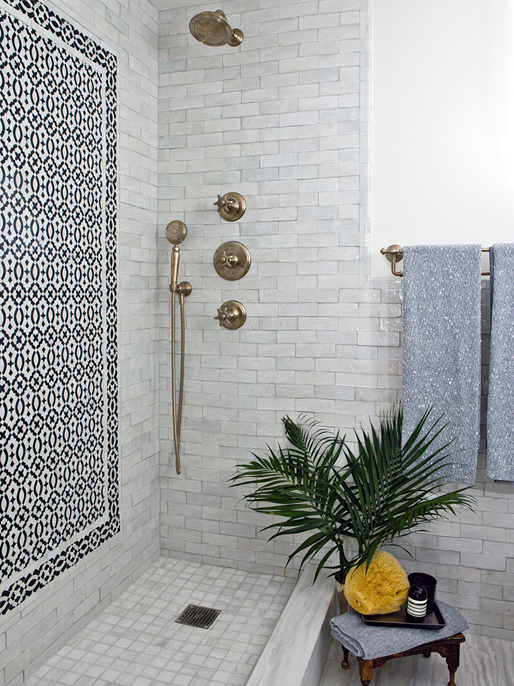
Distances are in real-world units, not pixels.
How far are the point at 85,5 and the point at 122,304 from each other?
108 cm

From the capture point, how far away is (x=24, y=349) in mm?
1692

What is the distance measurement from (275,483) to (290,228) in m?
1.05

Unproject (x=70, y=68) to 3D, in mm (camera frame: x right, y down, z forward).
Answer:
(-642, -944, 1892)

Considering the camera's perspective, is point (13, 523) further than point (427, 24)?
No

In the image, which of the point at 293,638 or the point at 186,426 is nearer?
the point at 293,638

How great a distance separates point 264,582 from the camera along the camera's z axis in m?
2.37

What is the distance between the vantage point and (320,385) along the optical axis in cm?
231

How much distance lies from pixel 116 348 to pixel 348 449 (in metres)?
1.01

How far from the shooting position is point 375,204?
223cm

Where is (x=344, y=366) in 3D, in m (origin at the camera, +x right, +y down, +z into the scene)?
(0.36, 0.10, 2.28)

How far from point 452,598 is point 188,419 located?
1311mm

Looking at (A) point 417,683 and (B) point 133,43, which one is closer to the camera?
(A) point 417,683

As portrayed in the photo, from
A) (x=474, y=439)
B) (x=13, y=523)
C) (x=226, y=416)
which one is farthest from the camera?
(x=226, y=416)

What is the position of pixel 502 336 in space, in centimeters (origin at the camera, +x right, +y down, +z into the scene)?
(86, -2, 194)

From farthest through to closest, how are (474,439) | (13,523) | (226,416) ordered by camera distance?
1. (226,416)
2. (474,439)
3. (13,523)

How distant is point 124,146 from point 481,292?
5.03ft

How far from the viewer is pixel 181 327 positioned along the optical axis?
7.95 ft

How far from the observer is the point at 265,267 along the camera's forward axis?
236cm

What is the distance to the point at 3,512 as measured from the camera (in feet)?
5.30

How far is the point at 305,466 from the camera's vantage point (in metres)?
2.19

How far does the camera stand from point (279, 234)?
2.33 m

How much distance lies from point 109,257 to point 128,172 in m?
0.40
